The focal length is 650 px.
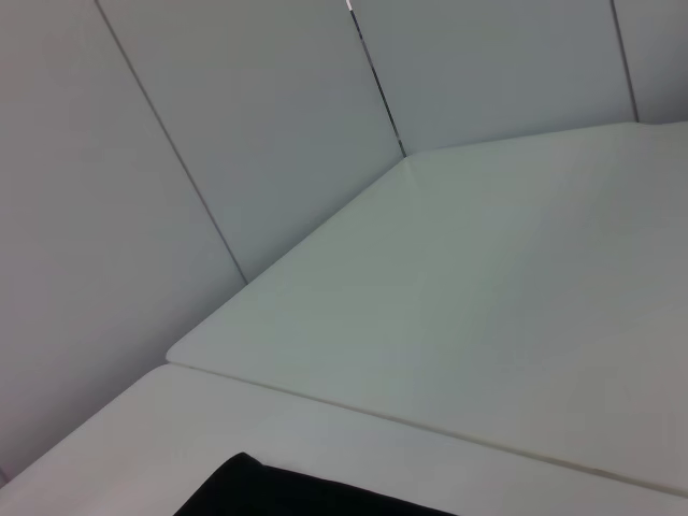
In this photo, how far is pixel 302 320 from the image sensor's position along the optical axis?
2.556ft

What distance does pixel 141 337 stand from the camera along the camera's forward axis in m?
0.89

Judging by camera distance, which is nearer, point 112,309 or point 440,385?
point 440,385

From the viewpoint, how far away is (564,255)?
67.0 centimetres

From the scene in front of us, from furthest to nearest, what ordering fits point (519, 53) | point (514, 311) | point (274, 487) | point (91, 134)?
point (519, 53) > point (91, 134) > point (514, 311) > point (274, 487)

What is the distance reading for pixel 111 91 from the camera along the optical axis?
2.729 feet

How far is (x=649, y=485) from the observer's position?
0.40m

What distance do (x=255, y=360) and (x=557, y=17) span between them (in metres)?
0.61

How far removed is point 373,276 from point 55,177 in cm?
40.6

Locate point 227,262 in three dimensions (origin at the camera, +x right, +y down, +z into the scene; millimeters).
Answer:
(-182, 4, 964)

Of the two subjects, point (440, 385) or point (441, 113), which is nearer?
point (440, 385)

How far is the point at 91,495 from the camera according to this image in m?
0.64

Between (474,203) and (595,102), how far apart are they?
235mm

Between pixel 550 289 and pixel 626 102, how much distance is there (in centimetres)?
41.1

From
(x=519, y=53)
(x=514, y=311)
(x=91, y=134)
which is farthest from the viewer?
(x=519, y=53)

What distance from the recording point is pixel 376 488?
1.605ft

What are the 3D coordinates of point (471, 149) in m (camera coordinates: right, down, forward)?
(0.198, -0.181, 1.067)

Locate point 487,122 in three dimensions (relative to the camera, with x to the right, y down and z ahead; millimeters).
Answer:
(219, -221, 1043)

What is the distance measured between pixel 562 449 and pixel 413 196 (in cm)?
59.1

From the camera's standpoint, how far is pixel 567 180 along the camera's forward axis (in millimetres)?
827

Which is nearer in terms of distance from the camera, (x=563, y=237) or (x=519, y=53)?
(x=563, y=237)

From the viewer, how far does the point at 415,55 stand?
3.447 feet

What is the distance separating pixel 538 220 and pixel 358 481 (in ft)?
1.30
